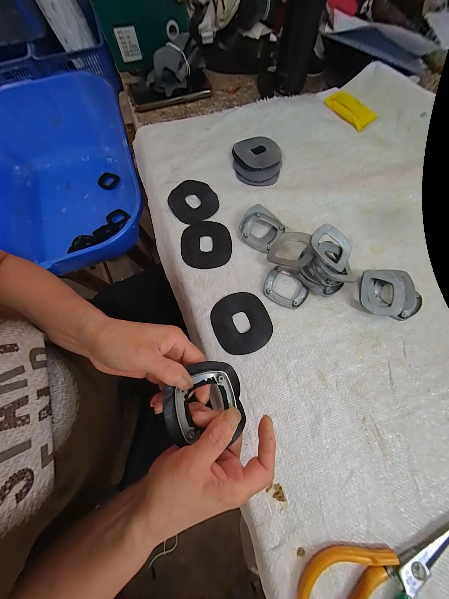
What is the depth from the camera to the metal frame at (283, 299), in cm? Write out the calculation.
Edges: (265, 278), (306, 298)
Actual size across the view ~ 6.5 cm
Size in pixels = sqrt((306 - 265)**2 + (298 - 278)**2) = 46 px
Focal length ~ 190 px
Distance = focal length * actual size / size in pixels = 190 * 6.5 / 46 = 26.8 cm
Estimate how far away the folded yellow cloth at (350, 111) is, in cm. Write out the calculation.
Edges: (331, 94), (368, 124)
Actual size across the view ~ 9.3 cm
Size in pixels = sqrt((368 - 331)**2 + (124 - 94)**2) = 48 px
Distance = focal length * actual size / size in pixels = 190 * 9.3 / 48 = 36.8 cm
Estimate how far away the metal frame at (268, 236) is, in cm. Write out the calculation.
Edges: (243, 216), (274, 242)
Actual size across the view ~ 6.3 cm
Size in pixels = sqrt((274 - 243)**2 + (242 - 216)**2) = 40 px
Distance = focal length * actual size / size in pixels = 190 * 6.3 / 40 = 29.9 cm
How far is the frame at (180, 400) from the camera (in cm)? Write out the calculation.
Edges: (192, 363), (192, 444)
Actual size across the view ~ 7.8 cm
Size in pixels = 444 - 363 = 81 px
Distance = focal length * actual size / size in pixels = 190 * 7.8 / 81 = 18.3 cm
